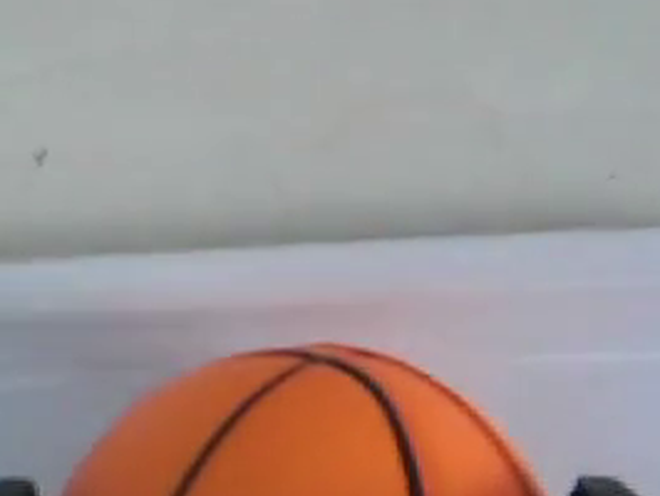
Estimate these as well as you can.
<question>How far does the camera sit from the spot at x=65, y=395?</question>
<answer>16.0 cm</answer>
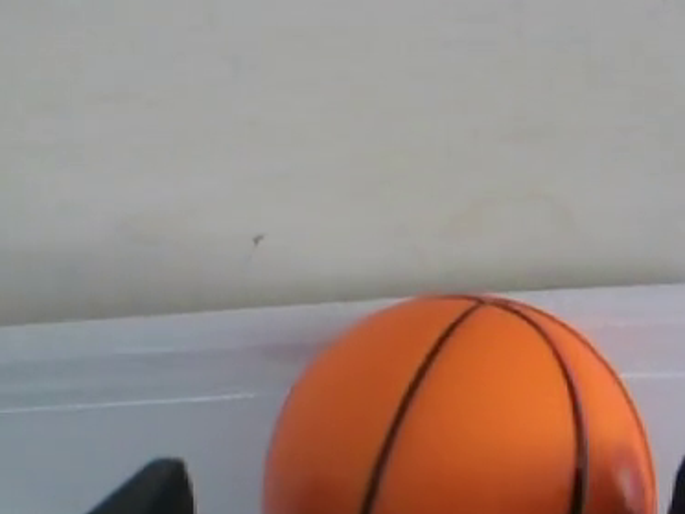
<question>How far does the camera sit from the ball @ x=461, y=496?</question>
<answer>11.0 cm</answer>
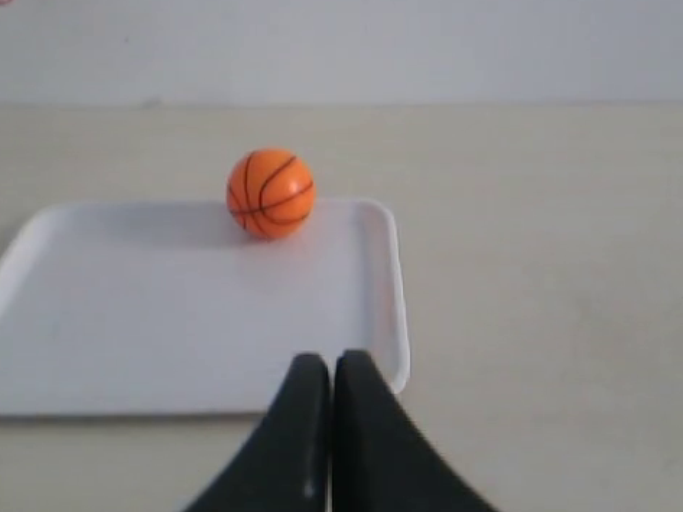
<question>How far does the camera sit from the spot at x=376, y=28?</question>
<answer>63.5 cm</answer>
